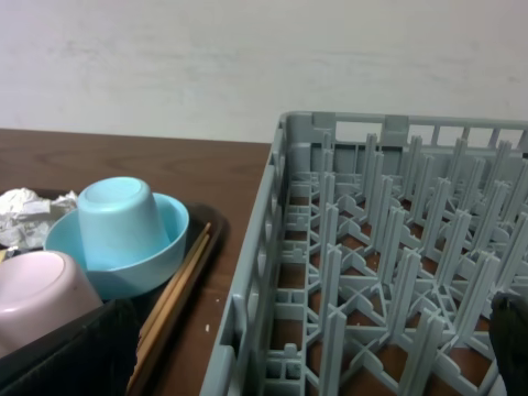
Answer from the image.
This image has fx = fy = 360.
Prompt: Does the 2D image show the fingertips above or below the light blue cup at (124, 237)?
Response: below

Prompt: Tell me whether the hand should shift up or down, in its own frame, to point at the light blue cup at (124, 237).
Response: down

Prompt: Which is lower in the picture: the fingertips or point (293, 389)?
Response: point (293, 389)

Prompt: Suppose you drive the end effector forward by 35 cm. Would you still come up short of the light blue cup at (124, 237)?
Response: no

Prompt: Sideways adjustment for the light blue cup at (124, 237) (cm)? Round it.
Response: 14 cm left

